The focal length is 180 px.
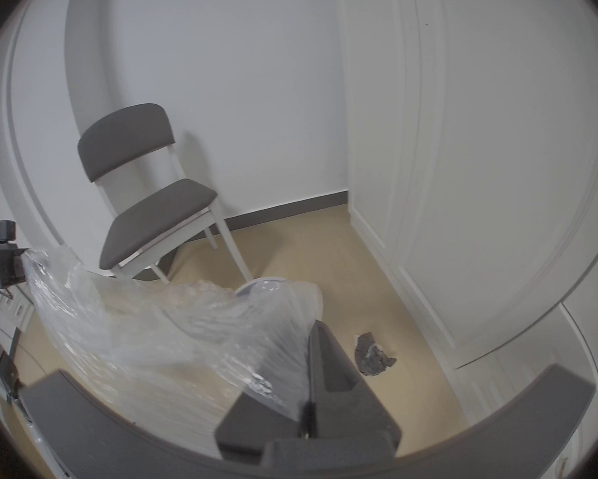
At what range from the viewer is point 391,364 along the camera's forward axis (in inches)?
15.45

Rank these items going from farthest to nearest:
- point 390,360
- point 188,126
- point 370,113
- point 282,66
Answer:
1. point 188,126
2. point 282,66
3. point 370,113
4. point 390,360

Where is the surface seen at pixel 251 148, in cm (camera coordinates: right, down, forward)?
(-23.5, -44.7, 80.8)

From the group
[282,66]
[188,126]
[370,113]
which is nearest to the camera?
[370,113]

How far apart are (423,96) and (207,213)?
616 millimetres

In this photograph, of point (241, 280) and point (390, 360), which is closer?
point (390, 360)

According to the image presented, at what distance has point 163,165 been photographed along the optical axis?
2.420 feet

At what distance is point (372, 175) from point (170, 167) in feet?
3.09

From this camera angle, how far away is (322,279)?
2.407ft

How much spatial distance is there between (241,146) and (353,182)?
0.56 m

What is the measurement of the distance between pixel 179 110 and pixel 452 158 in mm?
1015

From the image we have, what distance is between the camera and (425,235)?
0.39 meters

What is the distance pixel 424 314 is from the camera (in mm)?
445

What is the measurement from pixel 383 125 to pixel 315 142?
1.624 ft

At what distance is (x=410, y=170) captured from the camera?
1.233 ft

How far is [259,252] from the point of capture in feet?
2.98

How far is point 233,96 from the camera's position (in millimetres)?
634

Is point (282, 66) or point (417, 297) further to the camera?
point (282, 66)

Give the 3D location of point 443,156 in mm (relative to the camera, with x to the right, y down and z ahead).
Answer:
(279, -157, 262)

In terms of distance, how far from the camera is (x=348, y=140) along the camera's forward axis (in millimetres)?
647

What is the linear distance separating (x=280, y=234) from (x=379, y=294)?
23.29 inches

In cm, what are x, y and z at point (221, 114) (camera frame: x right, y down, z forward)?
(-36.1, -56.9, 67.4)

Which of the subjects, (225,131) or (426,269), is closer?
(426,269)
